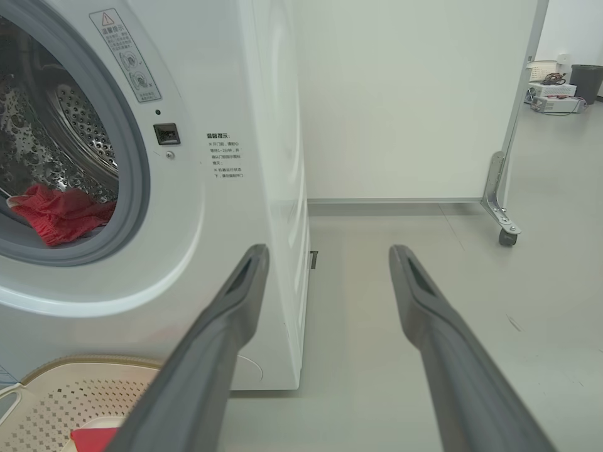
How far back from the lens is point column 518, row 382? That's 515 mm.
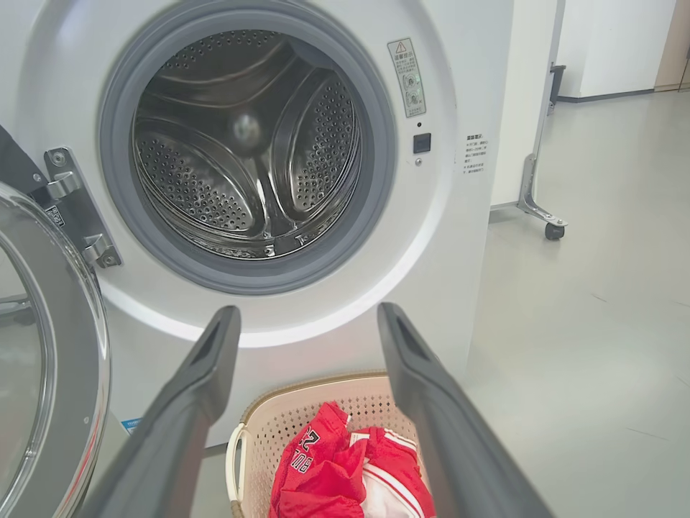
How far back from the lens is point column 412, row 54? That's 346 mm.
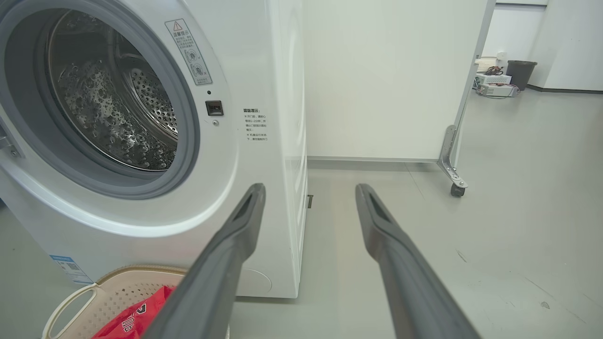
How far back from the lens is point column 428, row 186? That's 940 mm.
